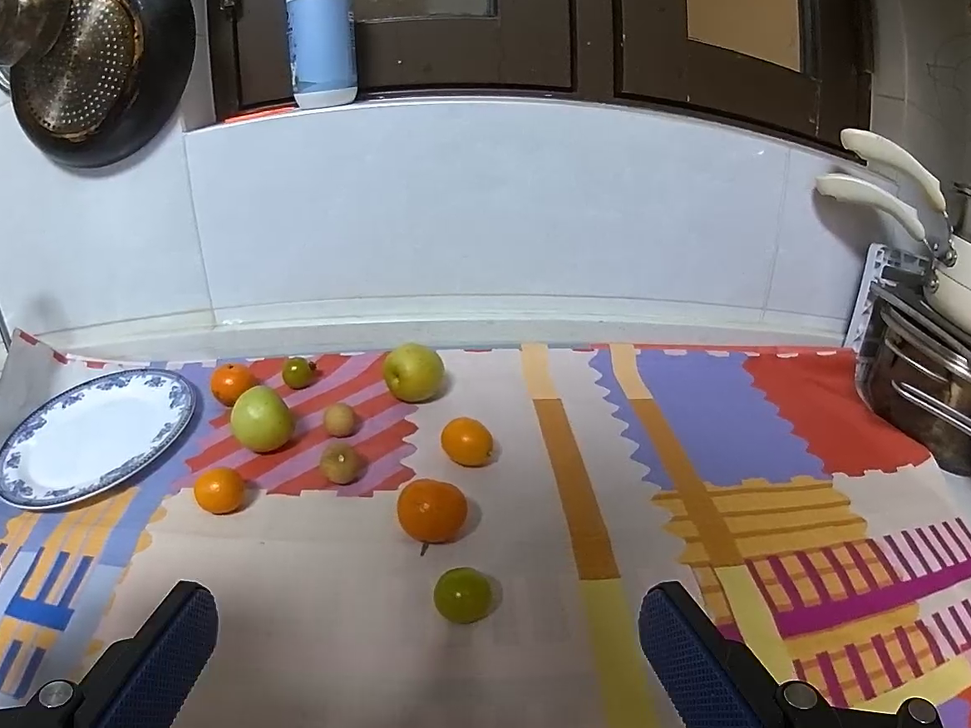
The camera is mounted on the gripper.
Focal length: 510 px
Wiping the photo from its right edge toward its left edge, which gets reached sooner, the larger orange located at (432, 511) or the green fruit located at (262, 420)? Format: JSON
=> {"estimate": "the larger orange"}
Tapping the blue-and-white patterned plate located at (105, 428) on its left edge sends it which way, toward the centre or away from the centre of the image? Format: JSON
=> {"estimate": "toward the centre"}
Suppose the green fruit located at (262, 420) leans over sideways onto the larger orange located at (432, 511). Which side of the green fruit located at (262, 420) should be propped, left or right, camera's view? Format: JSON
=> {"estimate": "right"}
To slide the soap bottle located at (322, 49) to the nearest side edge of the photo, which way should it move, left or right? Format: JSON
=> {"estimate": "left"}
